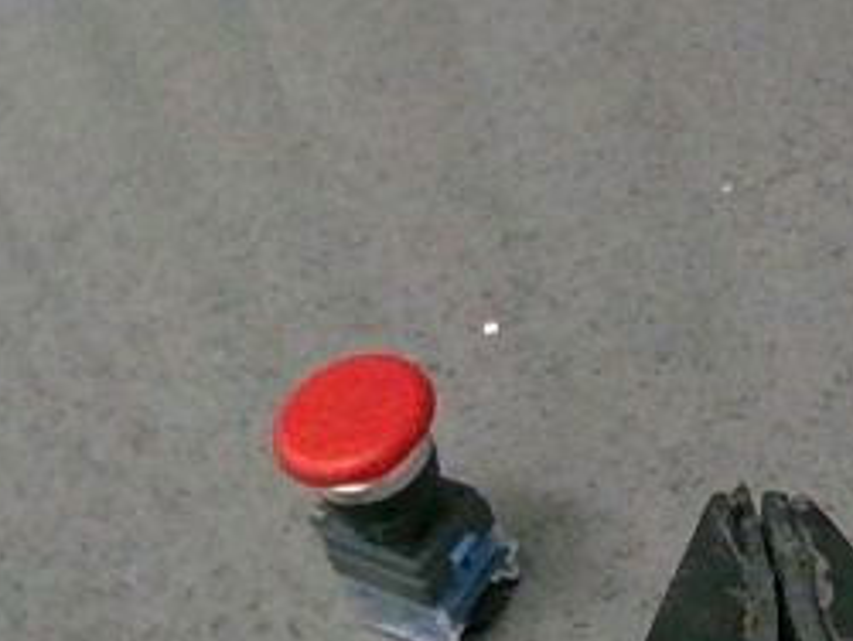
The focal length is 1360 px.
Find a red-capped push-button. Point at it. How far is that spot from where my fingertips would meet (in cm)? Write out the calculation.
Where the fingertips would meet: pixel (709, 535), depth: about 10.0 cm
Red-capped push-button: pixel (353, 421), depth: about 30.4 cm
Forward = object depth - fingertip depth = 30.4 - 10.0 = 20.4 cm
Right of the fingertips: about -6.4 cm
Down from the fingertips: about 2.0 cm
Total distance = sqrt(forward^2 + right^2 + down^2) = sqrt(20.4^2 + (-6.4)^2 + 2.0^2) = 21.5 cm
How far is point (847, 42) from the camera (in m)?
0.518
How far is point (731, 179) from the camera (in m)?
0.470
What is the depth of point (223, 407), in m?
0.432
